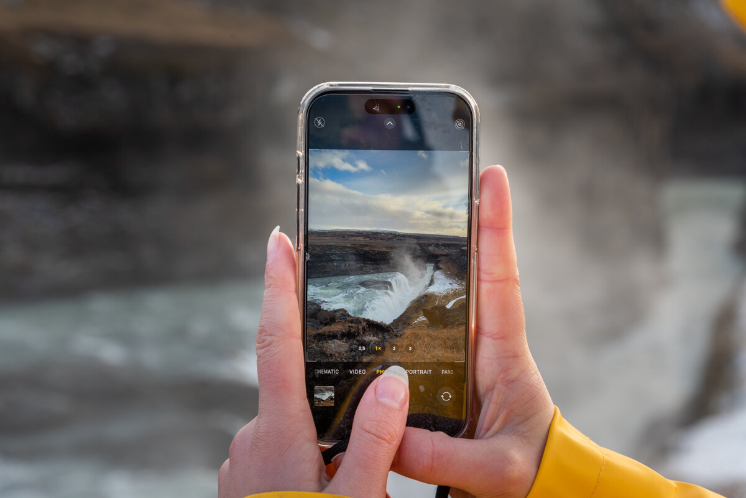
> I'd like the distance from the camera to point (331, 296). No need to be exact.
22 cm
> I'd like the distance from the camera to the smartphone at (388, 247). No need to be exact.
22 cm
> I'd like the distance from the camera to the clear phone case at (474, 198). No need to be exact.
22 cm
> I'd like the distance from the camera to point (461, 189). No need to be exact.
22 cm
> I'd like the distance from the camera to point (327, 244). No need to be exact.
22 cm
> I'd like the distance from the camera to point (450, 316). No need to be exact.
22 cm
